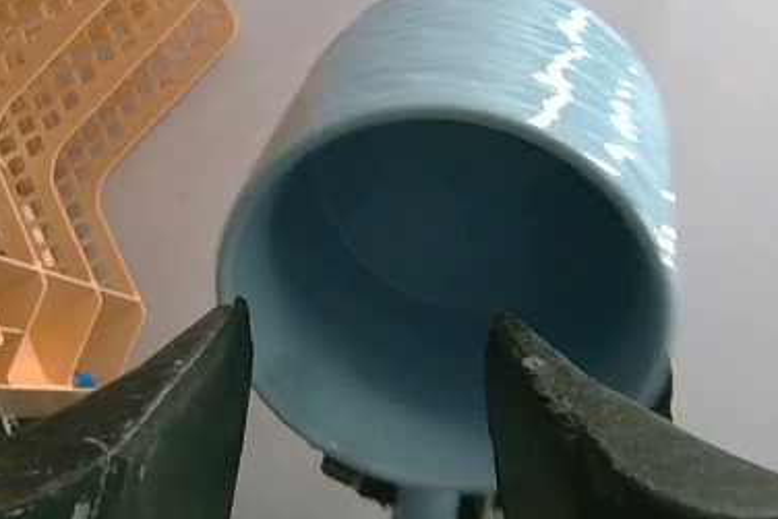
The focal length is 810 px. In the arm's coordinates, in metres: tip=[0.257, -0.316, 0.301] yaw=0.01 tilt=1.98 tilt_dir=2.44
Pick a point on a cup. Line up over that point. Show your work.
Cup: pixel (460, 172)
Going straight down, the gripper lands at: (364, 333)
Gap right in the image ≈ -0.021 m, after correcting for the viewing angle (in raw pixels, the point is right of the landing spot)
Gap up in the image ≈ 0.046 m
Image right, in the arm's axes = (cos(yaw), sin(yaw)) = (cos(0.01), sin(0.01)) = (1.000, 0.010)
Image up, in the arm's axes = (-sin(yaw), cos(yaw)) = (-0.010, 1.000)
Move = gap right · image right + gap up · image up = -0.021 · (1.000, 0.010) + 0.046 · (-0.010, 1.000) = (-0.021, 0.046) m
Target = tip + move = (0.257, -0.316) + (-0.021, 0.046) = (0.236, -0.270) m
Length of the move = √((-0.021)² + 0.046²) = 0.051 m
Lined up to begin with (within 0.02 m)? 0.051 ≥ 0.02, so no
